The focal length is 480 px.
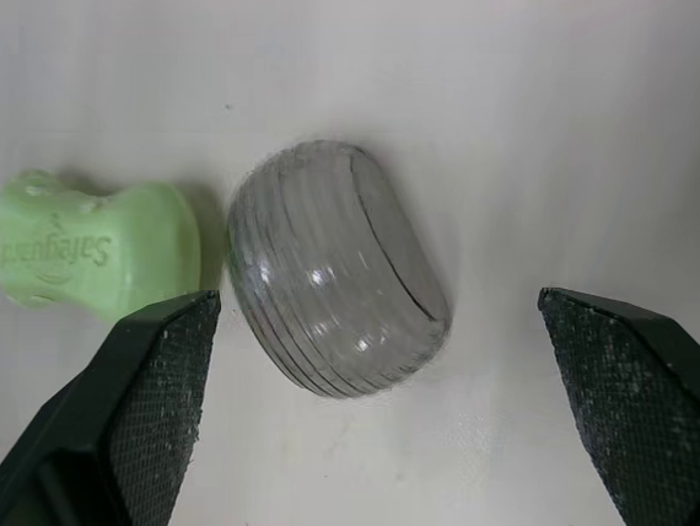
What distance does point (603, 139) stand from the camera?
0.359 feet

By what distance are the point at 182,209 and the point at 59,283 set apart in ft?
0.157

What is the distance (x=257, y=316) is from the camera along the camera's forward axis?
116 millimetres

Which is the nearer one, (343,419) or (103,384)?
(103,384)

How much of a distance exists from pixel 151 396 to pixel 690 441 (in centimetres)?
7.2

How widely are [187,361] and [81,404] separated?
0.024 m

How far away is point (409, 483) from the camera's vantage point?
132 millimetres

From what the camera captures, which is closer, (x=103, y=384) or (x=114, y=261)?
(x=103, y=384)

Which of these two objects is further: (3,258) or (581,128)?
(3,258)

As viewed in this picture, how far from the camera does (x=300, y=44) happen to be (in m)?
0.142

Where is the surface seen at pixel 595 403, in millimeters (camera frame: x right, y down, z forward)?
(43, 25, 84)

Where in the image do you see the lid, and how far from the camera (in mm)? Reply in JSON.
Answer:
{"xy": [335, 272], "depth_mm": 106}

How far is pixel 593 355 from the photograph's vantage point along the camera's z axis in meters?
0.084

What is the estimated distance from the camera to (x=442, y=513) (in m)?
0.129

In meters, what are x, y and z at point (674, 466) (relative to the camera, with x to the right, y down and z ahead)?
(0.043, 0.027, 0.064)

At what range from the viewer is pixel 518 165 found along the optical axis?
0.117 m

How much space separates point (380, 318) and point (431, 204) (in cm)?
3.6

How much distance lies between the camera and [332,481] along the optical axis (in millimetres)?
143
